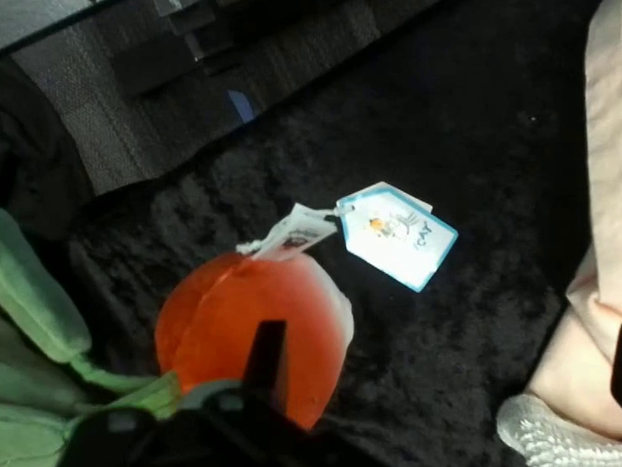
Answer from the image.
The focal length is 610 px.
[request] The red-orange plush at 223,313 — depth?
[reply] 211 mm
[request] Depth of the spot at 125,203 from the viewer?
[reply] 265 mm
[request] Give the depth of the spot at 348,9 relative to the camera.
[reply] 1059 mm
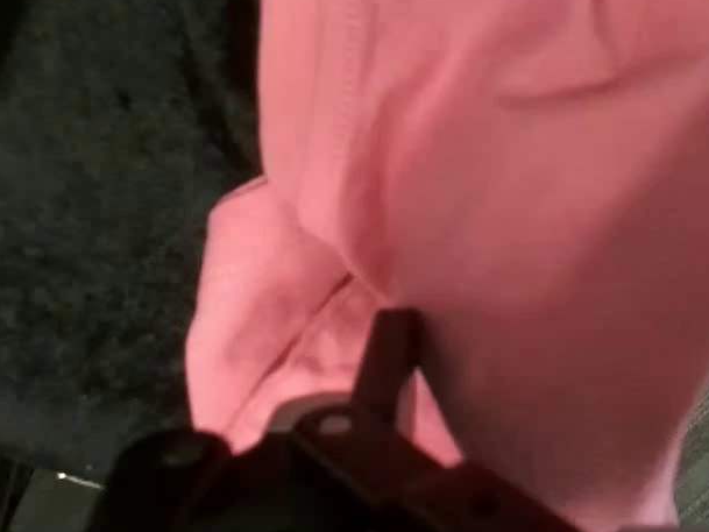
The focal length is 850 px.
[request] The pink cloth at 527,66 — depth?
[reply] 152 mm
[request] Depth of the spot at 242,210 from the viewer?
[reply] 196 mm
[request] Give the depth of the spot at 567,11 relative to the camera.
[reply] 149 mm
